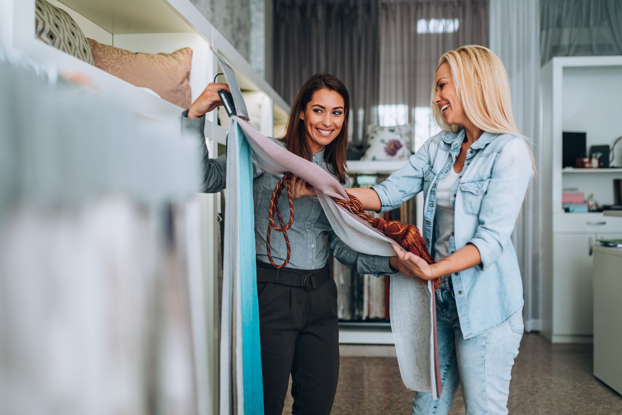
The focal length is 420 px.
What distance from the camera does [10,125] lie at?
345mm

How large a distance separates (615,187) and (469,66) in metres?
3.41

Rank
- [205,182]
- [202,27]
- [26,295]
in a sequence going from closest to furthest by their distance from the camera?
[26,295] < [205,182] < [202,27]

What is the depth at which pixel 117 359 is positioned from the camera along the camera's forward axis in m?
0.45

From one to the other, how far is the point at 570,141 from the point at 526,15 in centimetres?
135

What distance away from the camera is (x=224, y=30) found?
3041mm

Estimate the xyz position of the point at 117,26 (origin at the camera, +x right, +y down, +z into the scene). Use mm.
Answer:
(-699, -654, 1521)

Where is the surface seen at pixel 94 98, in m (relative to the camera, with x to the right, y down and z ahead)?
(-0.22, -0.11, 0.43)

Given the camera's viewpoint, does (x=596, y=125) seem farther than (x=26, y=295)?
Yes

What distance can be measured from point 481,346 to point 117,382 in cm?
103

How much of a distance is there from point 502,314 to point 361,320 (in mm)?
2305

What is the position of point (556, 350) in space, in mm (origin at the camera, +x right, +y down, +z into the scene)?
(1959, 1140, 3350)

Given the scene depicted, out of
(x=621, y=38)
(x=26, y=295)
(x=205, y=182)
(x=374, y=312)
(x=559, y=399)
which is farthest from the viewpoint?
(x=621, y=38)

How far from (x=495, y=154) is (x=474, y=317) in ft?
1.51

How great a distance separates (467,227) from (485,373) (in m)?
0.41

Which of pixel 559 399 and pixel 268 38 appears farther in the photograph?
pixel 268 38

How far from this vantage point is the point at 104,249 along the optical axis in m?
0.44

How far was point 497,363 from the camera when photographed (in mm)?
1188

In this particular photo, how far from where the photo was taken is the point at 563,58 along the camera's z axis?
3.60 metres

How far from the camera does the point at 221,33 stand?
2986mm

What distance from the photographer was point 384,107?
4.29 meters

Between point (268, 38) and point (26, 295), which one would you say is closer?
point (26, 295)

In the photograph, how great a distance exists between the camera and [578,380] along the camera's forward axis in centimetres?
272
